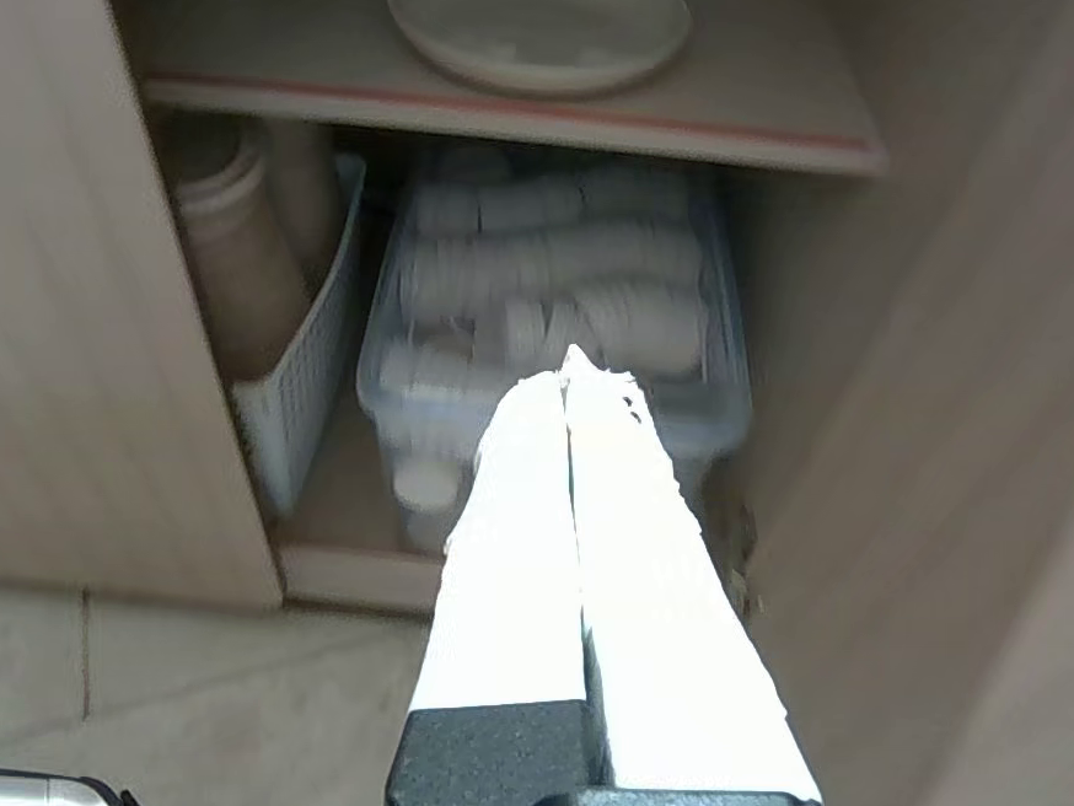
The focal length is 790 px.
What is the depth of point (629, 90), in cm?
50.3
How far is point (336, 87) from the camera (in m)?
0.481
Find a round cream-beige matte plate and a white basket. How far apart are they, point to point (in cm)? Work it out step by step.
Round cream-beige matte plate: pixel (526, 41), depth ≈ 53.3 cm
White basket: pixel (285, 399), depth ≈ 67.1 cm
Difference across the image ≈ 31.0 cm
Depth difference = 67.1 - 53.3 = 13.8 cm
Distance = √(difference across the image² + depth difference²) = √(31.0² + 13.8²) = 33.9 cm
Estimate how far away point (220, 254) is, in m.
0.595
